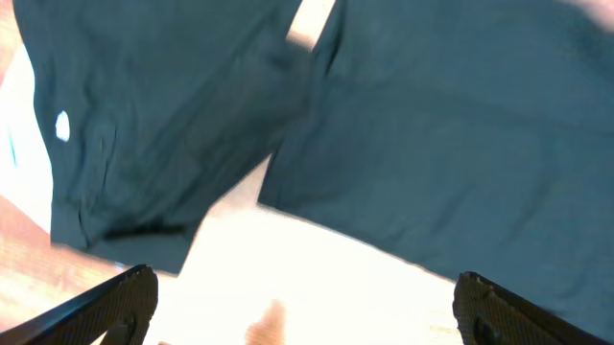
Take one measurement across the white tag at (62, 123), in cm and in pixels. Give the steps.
Actual span ≈ 3.2 cm
Edges: (62, 111), (62, 140)
Span in the image = 140 - 111 = 29 px
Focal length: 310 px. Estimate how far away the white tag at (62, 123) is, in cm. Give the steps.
Distance = focal length × actual span / span in the image = 310 × 3.2 / 29 = 34.2 cm
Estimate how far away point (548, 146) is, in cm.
35.6
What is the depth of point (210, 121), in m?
0.346
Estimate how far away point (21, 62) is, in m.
0.344
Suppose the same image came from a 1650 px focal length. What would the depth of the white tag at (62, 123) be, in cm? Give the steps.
Distance = focal length × actual span / span in the image = 1650 × 3.2 / 29 = 182.1 cm
